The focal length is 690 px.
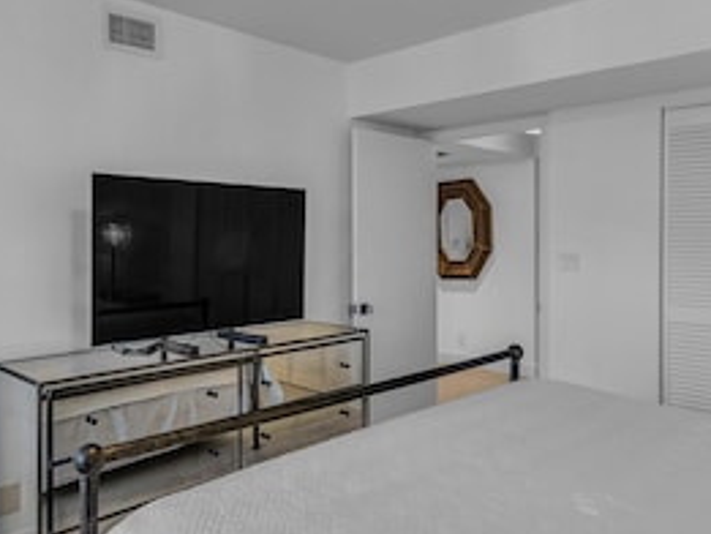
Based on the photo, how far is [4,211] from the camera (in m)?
2.59

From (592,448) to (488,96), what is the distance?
2.06m

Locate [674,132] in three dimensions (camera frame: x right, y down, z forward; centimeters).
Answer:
(159, -69, 357)

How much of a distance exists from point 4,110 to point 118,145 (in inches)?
19.7

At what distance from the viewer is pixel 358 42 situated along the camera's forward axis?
367 cm

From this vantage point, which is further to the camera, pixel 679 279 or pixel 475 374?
pixel 475 374

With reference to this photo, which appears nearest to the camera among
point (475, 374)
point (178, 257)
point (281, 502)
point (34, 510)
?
point (281, 502)

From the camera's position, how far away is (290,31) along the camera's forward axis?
11.4ft

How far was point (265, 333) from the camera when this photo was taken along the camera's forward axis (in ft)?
11.3

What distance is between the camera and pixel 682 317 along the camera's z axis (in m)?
3.59

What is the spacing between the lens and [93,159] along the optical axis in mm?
2857

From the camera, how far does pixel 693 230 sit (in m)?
3.54

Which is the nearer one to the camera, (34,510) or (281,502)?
(281,502)

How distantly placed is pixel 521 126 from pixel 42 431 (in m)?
3.24

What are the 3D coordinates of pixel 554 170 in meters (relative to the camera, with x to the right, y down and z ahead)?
(1.11, -0.56, 4.00)

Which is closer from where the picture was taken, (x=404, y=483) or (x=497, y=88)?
(x=404, y=483)

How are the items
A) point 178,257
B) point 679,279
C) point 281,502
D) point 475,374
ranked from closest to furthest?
point 281,502, point 178,257, point 679,279, point 475,374

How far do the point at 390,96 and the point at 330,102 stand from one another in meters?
0.37

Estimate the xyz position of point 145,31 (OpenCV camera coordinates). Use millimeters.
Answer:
(-963, -1074, 3011)

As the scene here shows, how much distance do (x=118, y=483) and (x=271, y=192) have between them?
5.11 feet

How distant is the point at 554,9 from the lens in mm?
3160

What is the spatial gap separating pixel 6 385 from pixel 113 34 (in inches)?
60.4

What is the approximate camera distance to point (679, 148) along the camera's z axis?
3559 mm
